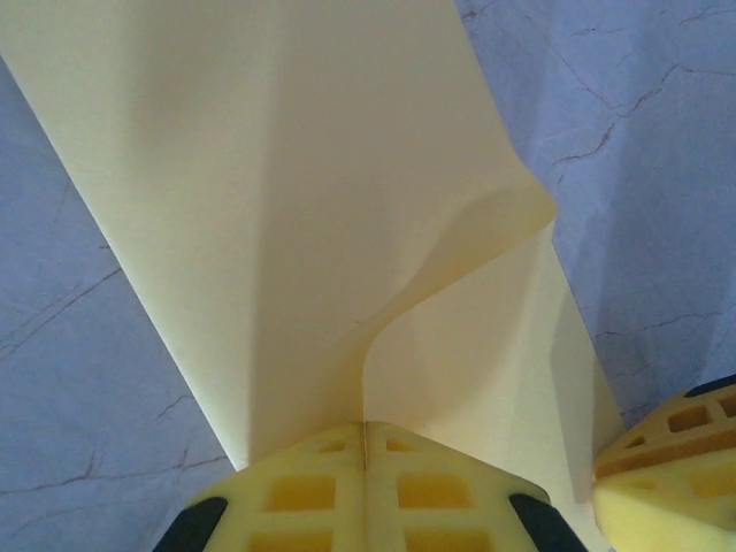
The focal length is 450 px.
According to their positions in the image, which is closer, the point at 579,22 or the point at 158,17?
the point at 158,17

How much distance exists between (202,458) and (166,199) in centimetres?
4.8

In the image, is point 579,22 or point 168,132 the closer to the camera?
point 168,132

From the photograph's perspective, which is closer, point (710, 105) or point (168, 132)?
point (168, 132)

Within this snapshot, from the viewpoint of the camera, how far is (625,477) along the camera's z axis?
4.33 inches

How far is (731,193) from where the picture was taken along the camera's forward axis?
158 mm

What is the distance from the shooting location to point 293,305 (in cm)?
9.1

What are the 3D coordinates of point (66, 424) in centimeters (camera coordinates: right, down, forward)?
(-4.9, 2.5, 7.4)

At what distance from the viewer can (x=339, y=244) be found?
0.313 feet

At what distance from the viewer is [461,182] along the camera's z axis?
109 millimetres

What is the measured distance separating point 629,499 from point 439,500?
0.060 metres

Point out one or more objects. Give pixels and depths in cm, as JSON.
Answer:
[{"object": "paper", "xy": [289, 207], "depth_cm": 9.1}]

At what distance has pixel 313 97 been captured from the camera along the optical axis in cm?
9.4

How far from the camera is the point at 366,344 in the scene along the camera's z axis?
9.7 cm

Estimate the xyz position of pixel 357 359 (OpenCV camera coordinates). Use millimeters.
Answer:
(-1, 17, 96)

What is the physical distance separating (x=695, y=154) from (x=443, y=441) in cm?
13.1

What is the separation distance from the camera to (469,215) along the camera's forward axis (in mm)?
109

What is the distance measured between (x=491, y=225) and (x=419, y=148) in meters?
0.027
